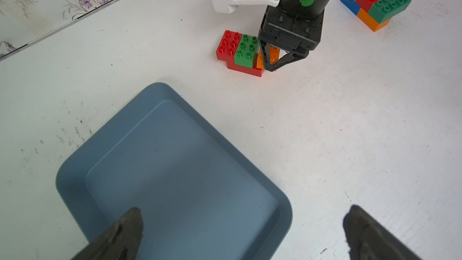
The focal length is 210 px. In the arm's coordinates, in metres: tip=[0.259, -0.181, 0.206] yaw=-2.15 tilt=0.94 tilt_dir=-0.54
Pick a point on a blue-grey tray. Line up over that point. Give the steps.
Blue-grey tray: at (178, 173)
Going straight down, the gripper lands at: (254, 214)
Error right in the image ≈ -0.109 m
Error up in the image ≈ 0.049 m
Image right, in the arm's axes = (cos(yaw), sin(yaw)) = (cos(-2.15), sin(-2.15)) = (-0.547, -0.837)
Image up, in the arm's axes = (-sin(yaw), cos(yaw)) = (0.837, -0.547)
Move = error right × image right + error up × image up = -0.109 × (-0.547, -0.837) + 0.049 × (0.837, -0.547) = (0.101, 0.064) m
Goal = tip + move = (0.259, -0.181) + (0.101, 0.064) = (0.360, -0.117) m
Distance to move = √(0.101² + 0.064²) = 0.120 m
Lined up before moving (within 0.02 m)? 0.120 ≥ 0.02, so no
